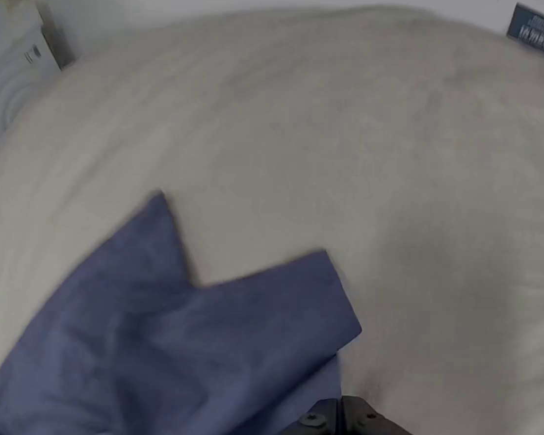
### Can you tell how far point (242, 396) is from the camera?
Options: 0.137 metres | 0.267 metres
0.137 metres

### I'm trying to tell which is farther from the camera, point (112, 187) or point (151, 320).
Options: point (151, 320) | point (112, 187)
point (112, 187)

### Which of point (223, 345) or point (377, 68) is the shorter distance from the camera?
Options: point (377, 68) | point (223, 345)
point (223, 345)

